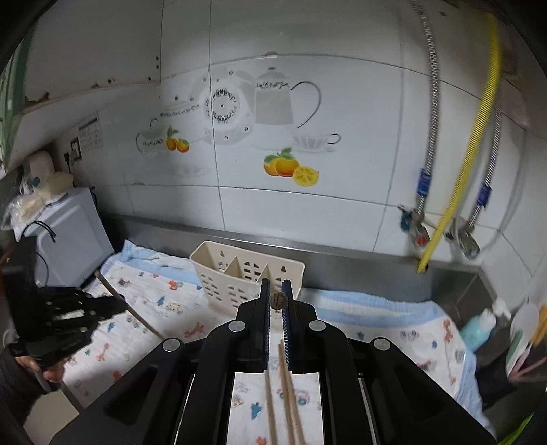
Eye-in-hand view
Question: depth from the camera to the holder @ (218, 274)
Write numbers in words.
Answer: thirty-three centimetres

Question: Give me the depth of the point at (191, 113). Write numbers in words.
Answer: thirty-four centimetres

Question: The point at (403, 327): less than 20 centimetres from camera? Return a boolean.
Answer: false

